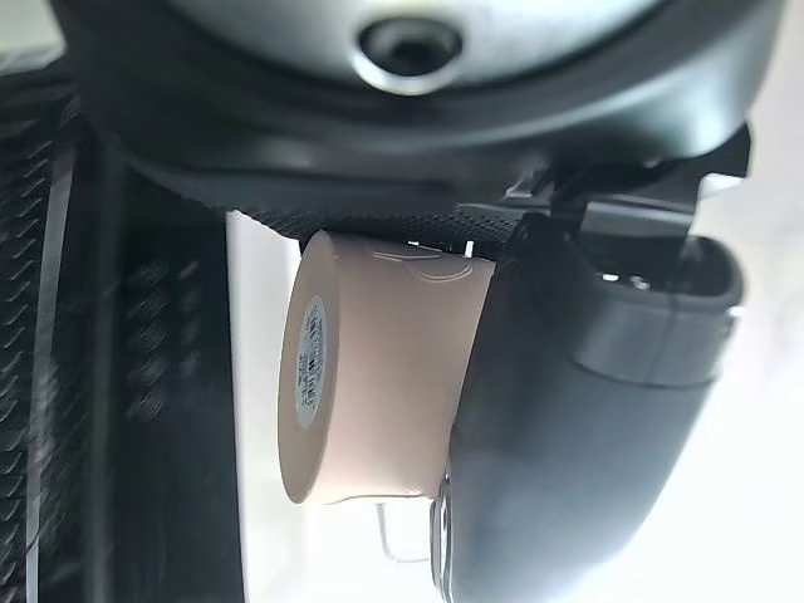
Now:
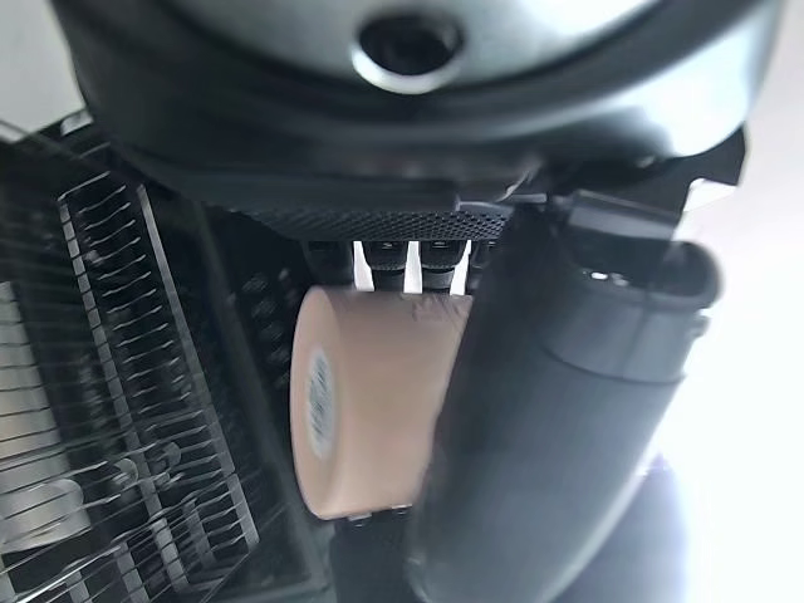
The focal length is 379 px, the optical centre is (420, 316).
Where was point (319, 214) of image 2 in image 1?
on the gripper
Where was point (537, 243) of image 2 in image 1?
on the gripper
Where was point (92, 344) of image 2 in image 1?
out of view
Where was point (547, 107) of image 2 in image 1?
on the gripper
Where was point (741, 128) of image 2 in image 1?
on the gripper
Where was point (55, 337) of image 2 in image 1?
out of view
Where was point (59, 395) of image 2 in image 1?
out of view
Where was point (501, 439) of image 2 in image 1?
moved
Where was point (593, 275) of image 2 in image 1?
moved
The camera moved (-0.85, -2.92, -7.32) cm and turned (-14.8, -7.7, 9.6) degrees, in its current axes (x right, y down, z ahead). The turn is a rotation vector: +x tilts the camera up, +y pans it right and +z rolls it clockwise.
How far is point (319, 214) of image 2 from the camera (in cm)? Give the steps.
Match in image 1: it moves with the camera, so can't triangulate
Depth by eye: about 8.6 cm
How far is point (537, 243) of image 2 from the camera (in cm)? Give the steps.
Match in image 1: it moves with the camera, so can't triangulate
Depth by eye: about 6.2 cm
